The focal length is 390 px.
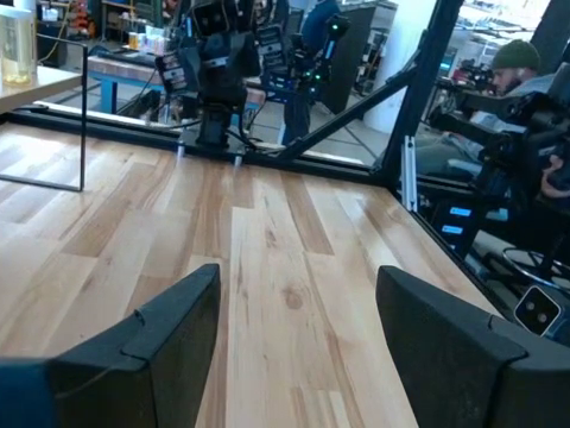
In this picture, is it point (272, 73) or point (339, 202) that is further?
point (339, 202)

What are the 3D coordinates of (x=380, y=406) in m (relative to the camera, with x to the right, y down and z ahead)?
(0.073, 0.146, 0.292)

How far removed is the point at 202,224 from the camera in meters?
0.492

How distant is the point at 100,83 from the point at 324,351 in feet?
5.481

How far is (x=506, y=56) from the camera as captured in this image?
2.091 m

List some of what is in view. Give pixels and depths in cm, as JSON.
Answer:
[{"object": "person", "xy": [517, 60], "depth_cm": 206.0}]

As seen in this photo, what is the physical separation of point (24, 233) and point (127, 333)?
15.92 inches

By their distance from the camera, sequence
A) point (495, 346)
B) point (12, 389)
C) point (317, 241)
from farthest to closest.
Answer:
point (317, 241) → point (495, 346) → point (12, 389)

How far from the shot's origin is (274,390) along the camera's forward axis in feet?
0.931

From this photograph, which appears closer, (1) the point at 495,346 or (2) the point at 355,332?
(1) the point at 495,346

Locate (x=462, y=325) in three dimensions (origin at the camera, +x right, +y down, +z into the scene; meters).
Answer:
(0.032, 0.020, 0.071)

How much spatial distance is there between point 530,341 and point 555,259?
299.7 centimetres

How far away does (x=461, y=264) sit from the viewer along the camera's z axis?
0.547 m

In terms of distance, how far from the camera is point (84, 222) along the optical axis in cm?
43.2

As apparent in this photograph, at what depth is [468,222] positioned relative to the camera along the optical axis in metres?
0.850

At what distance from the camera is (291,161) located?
76.4cm

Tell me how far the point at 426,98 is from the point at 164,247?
56.0 centimetres

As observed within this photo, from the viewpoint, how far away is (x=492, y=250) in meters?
2.742
